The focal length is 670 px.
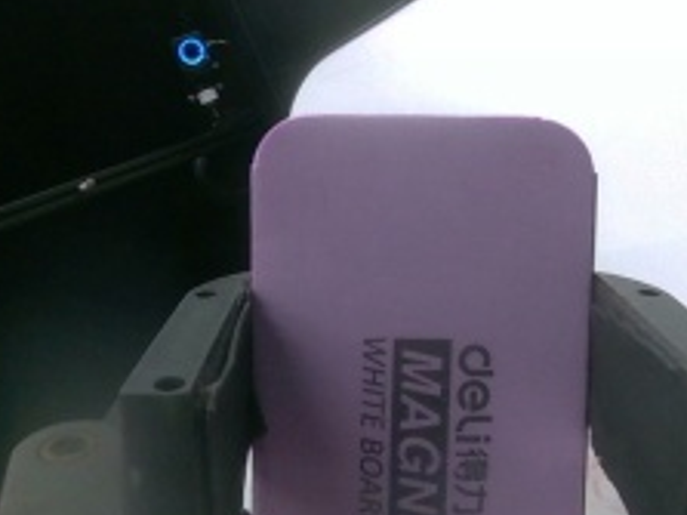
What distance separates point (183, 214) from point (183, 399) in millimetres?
1515

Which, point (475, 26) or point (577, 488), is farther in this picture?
point (475, 26)

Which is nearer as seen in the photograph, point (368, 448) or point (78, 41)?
point (368, 448)

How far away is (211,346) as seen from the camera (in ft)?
0.251

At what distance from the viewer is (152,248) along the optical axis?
1492mm

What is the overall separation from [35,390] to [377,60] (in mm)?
1238

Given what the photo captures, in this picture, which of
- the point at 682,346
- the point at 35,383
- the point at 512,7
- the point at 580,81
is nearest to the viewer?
the point at 682,346

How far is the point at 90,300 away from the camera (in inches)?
55.60

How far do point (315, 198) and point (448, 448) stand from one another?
37 mm

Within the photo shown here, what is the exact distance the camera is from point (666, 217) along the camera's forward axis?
194 mm

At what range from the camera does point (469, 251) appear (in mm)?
87

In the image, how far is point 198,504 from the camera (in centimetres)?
6.7

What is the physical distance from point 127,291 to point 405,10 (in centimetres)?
124.8

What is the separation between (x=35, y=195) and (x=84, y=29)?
38.4 cm

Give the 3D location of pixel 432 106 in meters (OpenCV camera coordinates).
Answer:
(0.039, -0.065, 0.291)

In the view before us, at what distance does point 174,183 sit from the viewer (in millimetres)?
1534

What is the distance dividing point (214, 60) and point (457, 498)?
5.424ft

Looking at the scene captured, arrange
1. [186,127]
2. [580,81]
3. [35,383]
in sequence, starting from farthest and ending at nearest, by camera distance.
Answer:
[186,127] > [35,383] > [580,81]

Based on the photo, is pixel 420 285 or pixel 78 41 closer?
pixel 420 285

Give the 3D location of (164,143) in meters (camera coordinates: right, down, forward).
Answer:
(-0.404, -0.257, 1.537)

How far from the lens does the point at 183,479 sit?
2.64 inches

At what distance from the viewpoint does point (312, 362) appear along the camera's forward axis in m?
0.086

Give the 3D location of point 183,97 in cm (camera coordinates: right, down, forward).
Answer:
(-37.0, -37.0, 157.4)
